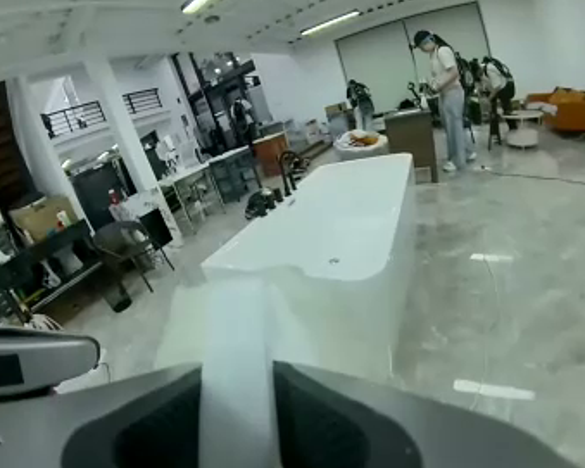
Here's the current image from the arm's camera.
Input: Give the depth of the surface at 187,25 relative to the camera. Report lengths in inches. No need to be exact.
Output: approximately 121 inches
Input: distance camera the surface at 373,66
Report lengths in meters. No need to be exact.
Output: approximately 5.55 meters
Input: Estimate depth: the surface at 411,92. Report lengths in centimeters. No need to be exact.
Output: approximately 553 centimeters
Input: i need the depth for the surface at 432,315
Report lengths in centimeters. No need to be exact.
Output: approximately 123 centimeters
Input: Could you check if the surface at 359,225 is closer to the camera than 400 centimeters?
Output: yes
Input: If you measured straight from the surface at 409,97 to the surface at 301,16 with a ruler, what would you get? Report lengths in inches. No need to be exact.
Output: approximately 119 inches
